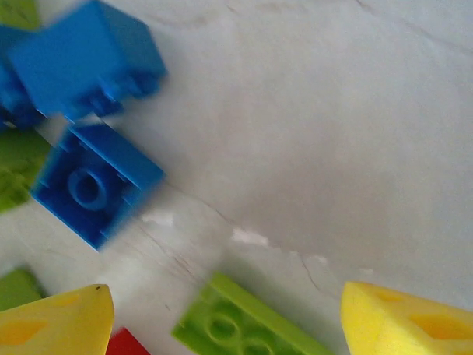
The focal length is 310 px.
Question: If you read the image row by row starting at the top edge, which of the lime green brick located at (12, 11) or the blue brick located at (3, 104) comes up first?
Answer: the lime green brick

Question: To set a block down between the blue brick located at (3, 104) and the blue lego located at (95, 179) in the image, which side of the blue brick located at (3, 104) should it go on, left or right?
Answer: right

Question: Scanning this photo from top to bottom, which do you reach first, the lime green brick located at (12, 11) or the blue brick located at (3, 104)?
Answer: the lime green brick

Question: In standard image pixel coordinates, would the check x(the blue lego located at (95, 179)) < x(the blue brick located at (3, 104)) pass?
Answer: no

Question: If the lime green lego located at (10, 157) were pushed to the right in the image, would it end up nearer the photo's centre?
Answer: yes

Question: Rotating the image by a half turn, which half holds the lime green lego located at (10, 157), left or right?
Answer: right

